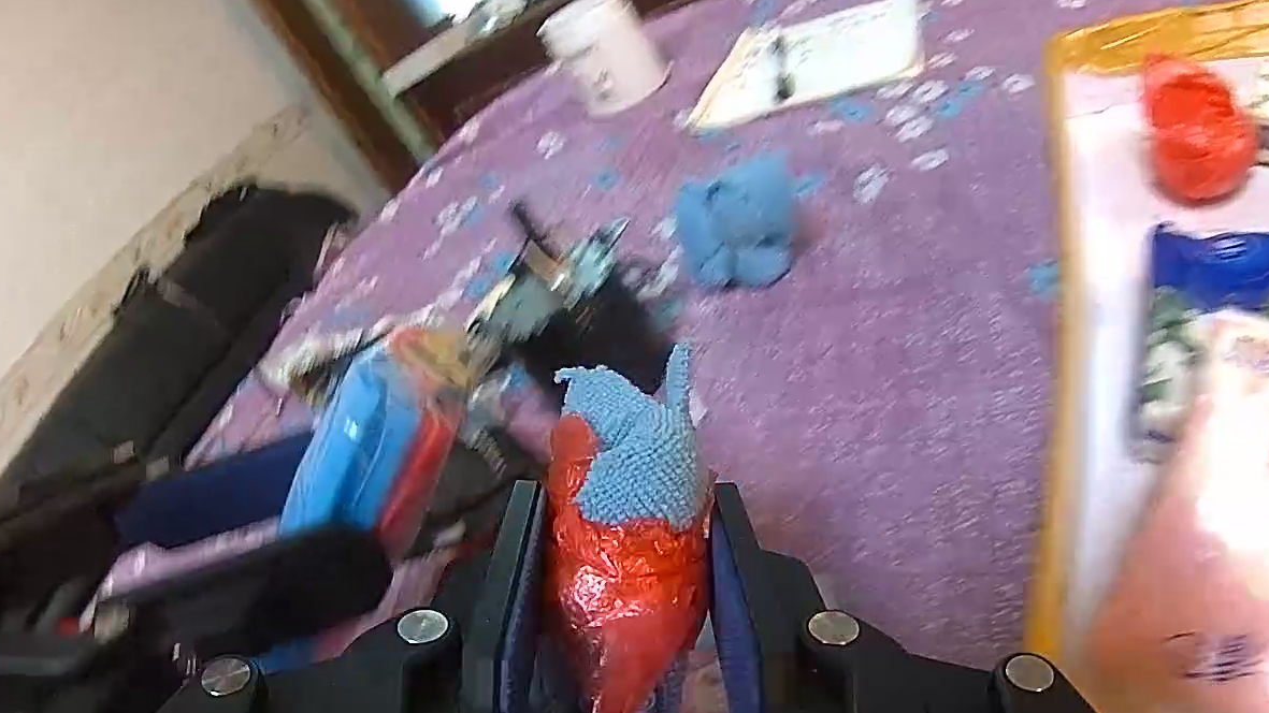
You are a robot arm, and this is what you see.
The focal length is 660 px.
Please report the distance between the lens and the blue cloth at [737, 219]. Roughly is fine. about 27 centimetres
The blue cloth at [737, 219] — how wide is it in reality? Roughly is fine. about 5 centimetres
